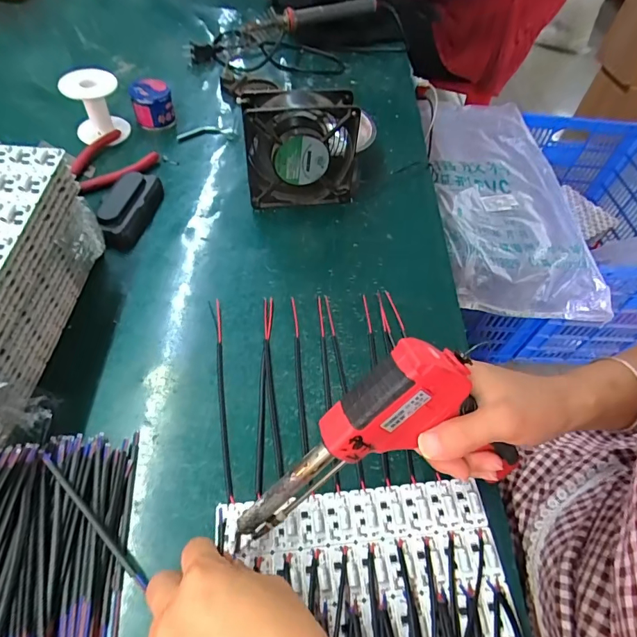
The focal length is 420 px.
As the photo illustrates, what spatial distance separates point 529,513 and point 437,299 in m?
0.233

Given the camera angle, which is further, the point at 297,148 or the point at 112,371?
the point at 297,148

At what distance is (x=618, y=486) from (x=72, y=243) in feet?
1.696

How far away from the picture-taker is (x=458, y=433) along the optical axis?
253 millimetres

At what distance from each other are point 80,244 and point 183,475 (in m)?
0.219

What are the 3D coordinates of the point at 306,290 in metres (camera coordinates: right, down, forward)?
(-0.012, -0.029, 0.441)

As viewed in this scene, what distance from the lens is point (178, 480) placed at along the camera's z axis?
32.4 centimetres

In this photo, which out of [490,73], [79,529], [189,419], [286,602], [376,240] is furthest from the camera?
[490,73]

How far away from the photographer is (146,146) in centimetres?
55.7

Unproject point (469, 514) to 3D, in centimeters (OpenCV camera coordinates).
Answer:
(11.3, 14.6, 31.6)

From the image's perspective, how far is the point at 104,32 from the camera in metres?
0.748

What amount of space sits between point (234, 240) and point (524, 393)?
333 millimetres

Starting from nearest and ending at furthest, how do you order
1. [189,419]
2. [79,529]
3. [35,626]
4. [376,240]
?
[35,626] → [79,529] → [189,419] → [376,240]

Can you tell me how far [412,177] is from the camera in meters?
0.569

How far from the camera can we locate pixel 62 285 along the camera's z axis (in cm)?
38.6

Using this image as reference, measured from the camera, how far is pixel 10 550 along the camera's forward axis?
0.265 metres

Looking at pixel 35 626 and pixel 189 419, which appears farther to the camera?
pixel 189 419

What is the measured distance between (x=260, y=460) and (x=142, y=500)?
0.091 metres

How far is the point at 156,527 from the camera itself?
30.4 cm

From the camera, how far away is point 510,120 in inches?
49.97

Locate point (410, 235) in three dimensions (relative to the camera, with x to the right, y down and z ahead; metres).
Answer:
(0.110, -0.098, 0.506)

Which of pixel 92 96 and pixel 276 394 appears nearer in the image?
pixel 276 394

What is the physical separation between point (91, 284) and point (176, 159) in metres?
0.210
